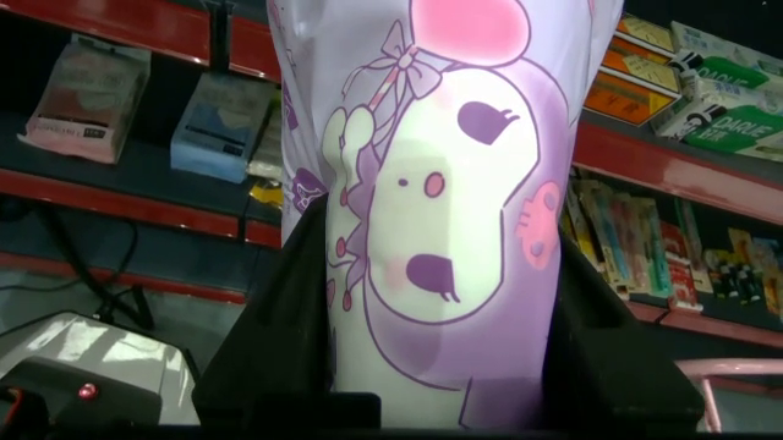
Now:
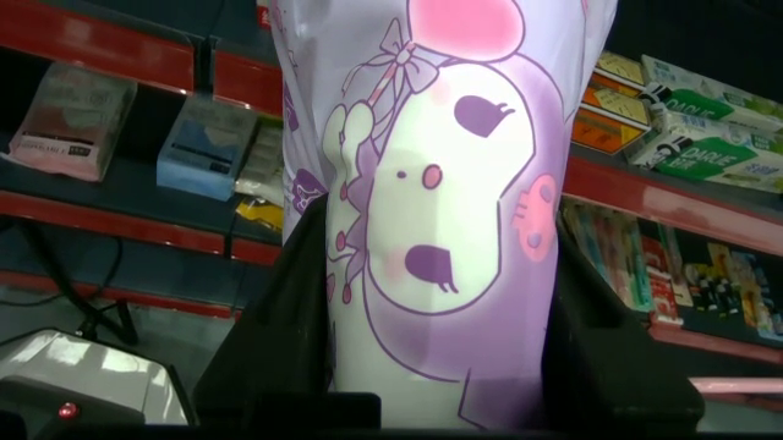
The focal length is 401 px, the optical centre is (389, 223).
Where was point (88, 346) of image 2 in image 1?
[106, 330]
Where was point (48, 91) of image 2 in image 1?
[63, 73]
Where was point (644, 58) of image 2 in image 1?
[673, 24]
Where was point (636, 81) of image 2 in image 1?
[666, 48]
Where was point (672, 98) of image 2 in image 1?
[703, 66]
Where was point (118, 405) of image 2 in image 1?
[135, 387]
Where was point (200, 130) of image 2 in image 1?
[213, 112]
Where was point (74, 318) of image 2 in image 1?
[91, 302]
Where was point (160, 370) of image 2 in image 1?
[176, 354]
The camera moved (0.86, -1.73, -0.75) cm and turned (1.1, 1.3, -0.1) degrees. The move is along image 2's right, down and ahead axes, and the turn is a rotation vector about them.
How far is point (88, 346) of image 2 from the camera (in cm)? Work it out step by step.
In image 1: (106, 330)
Lens distortion: small
Without the rotation = (106, 330) rotated by (-1.1, -1.3, 0.1) degrees = (90, 340)
Parallax in y = 340 − 346 = -6 px, too small to triangulate
Estimated depth ≈ 80.0 cm
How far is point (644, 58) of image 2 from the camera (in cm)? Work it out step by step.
In image 1: (673, 24)
Lens distortion: small
Without the rotation = (673, 24) rotated by (-1.1, -1.3, 0.1) degrees = (657, 37)
Parallax in y = 37 − 58 = -21 px
Pixels from centre = 37 − 223 = -186 px
Depth = (focal length × move down − pixels from centre × move ahead) / parallax = (401 × (-1.73) − (-186) × (-0.75)) / (-21) = (-693.73 − 139.5) / (-21) = -833.23 / (-21) = 39.7 cm
